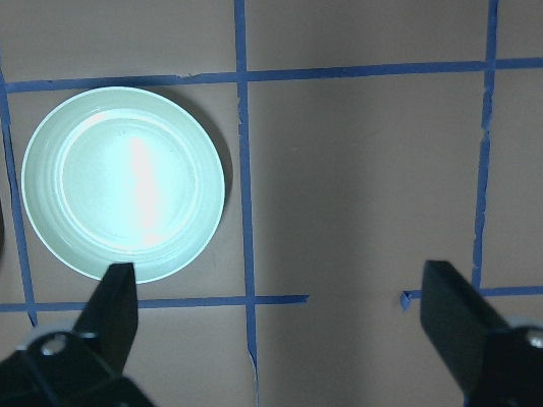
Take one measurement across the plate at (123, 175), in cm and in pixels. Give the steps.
Actual size ≈ 19.8 cm
Opposite edges: (21, 176), (224, 192)
Size in pixels = sqrt((224 - 21)^2 + (192 - 176)^2) = 204 px
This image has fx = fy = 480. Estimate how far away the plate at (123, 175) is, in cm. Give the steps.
Distance from the camera = focal length * actual size / size in pixels = 480 * 19.8 / 204 = 46.6 cm
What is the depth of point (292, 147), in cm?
47.6
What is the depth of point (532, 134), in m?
0.471
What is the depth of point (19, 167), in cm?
48.4
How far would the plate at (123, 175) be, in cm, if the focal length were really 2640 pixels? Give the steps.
Distance from the camera = focal length * actual size / size in pixels = 2640 * 19.8 / 204 = 256.2 cm
